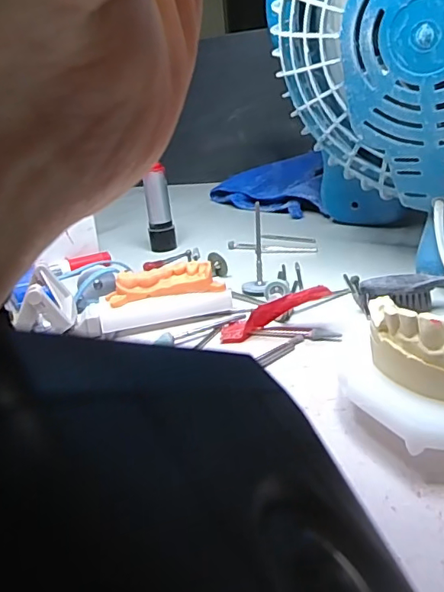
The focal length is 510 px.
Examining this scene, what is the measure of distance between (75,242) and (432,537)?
0.897 feet

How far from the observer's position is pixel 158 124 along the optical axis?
2.49 inches

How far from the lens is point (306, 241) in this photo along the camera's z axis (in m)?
0.351

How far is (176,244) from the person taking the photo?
372 millimetres

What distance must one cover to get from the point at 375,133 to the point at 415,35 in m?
0.047

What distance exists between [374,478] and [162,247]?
0.253 metres

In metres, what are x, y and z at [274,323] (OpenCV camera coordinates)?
(0.024, 0.012, 0.237)

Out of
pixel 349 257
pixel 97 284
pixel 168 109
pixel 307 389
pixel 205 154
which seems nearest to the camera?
pixel 168 109

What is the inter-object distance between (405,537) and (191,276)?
0.152 m

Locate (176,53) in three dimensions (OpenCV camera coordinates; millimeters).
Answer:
(-6, -34, 67)

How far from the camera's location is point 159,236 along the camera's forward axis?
36.4 centimetres

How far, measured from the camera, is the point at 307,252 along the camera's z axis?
1.077 ft

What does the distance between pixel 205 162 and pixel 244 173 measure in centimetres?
11.1

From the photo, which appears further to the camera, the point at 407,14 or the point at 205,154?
the point at 205,154

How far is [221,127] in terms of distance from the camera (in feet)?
1.887

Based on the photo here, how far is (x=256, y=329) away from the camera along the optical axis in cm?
23.3

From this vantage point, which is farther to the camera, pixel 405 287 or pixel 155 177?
pixel 155 177

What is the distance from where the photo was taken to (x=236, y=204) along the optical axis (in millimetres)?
462

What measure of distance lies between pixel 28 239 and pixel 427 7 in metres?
0.205

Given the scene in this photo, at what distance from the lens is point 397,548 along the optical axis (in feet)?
0.406

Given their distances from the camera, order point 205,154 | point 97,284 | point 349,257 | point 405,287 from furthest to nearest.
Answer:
point 205,154
point 349,257
point 97,284
point 405,287

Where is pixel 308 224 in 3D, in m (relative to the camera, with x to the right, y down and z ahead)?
(0.067, -0.056, 0.391)

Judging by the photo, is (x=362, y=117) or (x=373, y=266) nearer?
(x=362, y=117)
